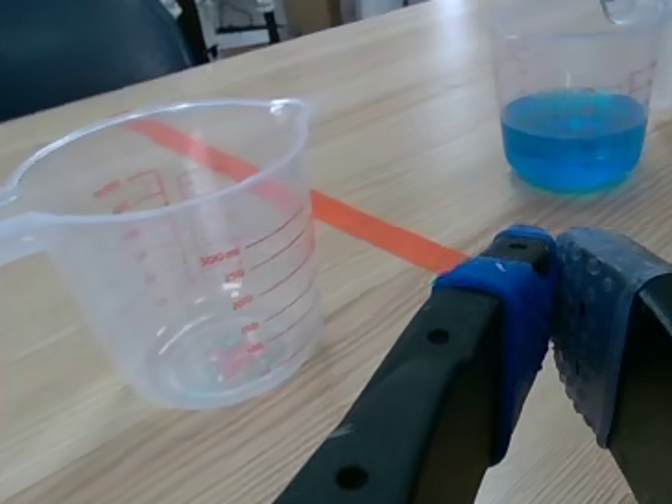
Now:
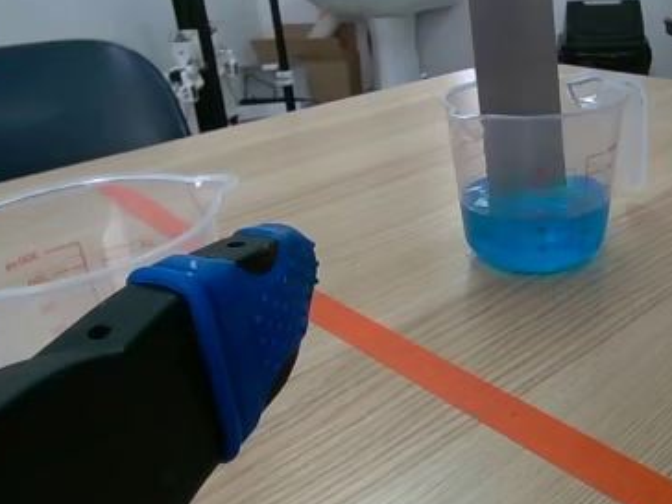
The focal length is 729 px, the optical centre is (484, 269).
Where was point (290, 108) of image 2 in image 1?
[275, 34]
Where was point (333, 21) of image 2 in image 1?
out of view
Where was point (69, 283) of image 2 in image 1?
[189, 204]
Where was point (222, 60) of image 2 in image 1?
out of view
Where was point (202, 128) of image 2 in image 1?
[182, 59]
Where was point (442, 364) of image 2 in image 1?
hidden
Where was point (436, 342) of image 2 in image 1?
hidden
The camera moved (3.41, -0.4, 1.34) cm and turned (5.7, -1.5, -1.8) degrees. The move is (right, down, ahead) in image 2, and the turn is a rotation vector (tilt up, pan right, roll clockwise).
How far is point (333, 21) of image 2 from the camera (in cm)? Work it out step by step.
Match in image 1: out of view, so can't triangulate
Depth ≈ 257.3 cm
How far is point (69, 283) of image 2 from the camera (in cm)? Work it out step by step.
Match in image 1: (189, 204)
Lens distortion: small
With the camera's turn undone = (189, 204) rotated by (-5.7, 1.5, 1.8) degrees = (213, 268)
Parallax in x = 213 - 69 = 144 px
Pixels from centre = 213 - 484 = -271 px
Depth = (focal length · move right - pixels from centre · move ahead) / parallax = (729 · 3.41 - (-271) · 1.34) / 144 = (2485.89 - (-363.14)) / 144 = 2849.03 / 144 = 19.8 cm
